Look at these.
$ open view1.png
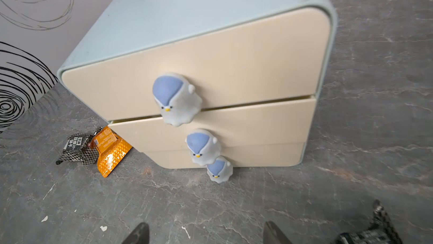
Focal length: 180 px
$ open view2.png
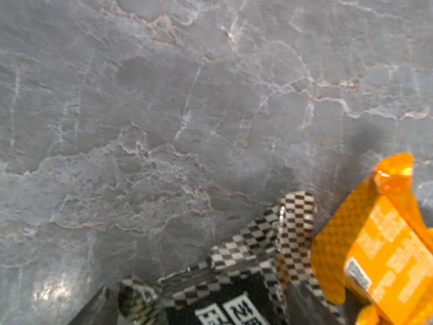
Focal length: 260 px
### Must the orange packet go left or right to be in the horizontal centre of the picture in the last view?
left

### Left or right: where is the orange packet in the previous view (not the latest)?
left

